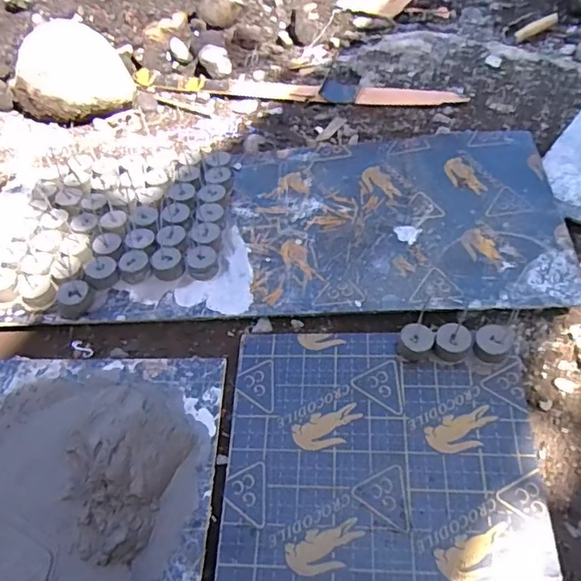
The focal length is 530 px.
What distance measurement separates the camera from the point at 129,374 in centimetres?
86.0

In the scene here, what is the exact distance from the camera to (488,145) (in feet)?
3.62

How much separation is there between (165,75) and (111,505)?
4.191 ft

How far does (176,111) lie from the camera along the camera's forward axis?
143.6 centimetres

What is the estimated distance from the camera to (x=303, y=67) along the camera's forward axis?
1566mm

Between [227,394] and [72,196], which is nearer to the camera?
[227,394]

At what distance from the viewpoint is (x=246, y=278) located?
95.1 cm

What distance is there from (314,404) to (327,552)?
21.5 cm

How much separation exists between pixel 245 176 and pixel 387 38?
30.02 inches

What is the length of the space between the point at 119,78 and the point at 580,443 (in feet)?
4.55

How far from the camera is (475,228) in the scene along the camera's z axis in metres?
0.98

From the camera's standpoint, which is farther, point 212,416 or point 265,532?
point 212,416

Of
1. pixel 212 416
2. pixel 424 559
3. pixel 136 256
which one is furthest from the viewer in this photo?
pixel 136 256

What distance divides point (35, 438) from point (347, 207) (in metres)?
0.69

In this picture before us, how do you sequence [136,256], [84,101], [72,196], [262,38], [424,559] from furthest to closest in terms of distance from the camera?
[262,38] → [84,101] → [72,196] → [136,256] → [424,559]

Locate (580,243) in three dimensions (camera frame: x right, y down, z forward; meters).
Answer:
(0.532, -0.085, 0.969)

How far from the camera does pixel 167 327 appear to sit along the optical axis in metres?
0.92

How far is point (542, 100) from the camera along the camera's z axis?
1229 millimetres

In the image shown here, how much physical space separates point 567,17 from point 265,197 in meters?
1.26

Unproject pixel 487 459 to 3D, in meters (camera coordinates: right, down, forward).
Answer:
(0.279, 0.241, 0.732)

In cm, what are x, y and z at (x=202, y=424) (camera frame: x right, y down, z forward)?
(-13.6, 20.8, 80.5)

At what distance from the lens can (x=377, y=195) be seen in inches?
41.90

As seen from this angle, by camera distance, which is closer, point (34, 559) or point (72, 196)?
point (34, 559)
